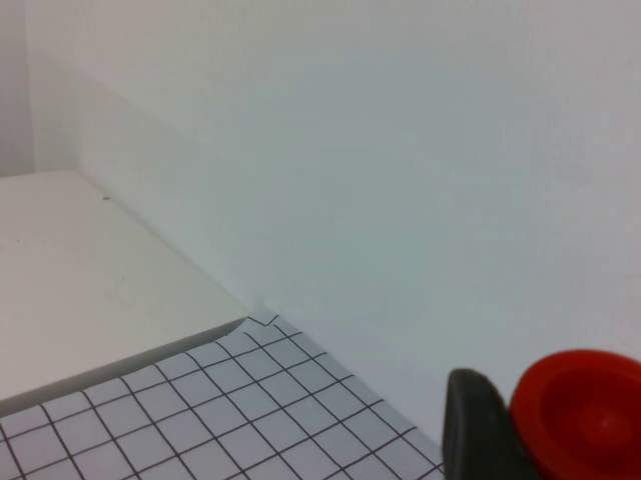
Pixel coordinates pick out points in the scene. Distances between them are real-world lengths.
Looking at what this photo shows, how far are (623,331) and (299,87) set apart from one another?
15.04 inches

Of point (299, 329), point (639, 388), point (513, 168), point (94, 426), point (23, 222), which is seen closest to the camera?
point (639, 388)

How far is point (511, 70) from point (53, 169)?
997mm

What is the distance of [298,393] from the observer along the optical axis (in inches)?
25.40

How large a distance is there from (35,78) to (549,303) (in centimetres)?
105.3

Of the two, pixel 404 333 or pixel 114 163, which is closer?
pixel 404 333

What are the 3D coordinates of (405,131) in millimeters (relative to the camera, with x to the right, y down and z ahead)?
(83, -106, 546)

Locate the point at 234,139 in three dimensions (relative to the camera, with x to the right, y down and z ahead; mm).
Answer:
(-96, -134, 741)

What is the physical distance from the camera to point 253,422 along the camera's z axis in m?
0.602

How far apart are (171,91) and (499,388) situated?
56.5 centimetres

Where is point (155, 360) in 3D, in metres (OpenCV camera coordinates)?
(-0.189, 0.135, 0.731)

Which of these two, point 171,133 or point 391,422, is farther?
point 171,133

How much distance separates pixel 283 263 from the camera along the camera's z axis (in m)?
0.726

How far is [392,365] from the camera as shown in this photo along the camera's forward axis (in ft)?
2.061

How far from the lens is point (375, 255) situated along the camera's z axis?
2.003ft

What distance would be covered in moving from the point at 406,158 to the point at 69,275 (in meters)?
0.526

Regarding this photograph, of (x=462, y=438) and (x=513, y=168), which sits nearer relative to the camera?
(x=462, y=438)

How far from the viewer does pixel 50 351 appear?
0.698m

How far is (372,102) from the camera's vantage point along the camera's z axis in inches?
22.31

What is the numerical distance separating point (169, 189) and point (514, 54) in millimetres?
569

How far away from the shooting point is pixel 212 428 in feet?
1.933

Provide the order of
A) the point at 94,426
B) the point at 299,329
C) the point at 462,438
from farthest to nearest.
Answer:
1. the point at 299,329
2. the point at 94,426
3. the point at 462,438

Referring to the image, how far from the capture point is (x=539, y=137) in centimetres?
45.6
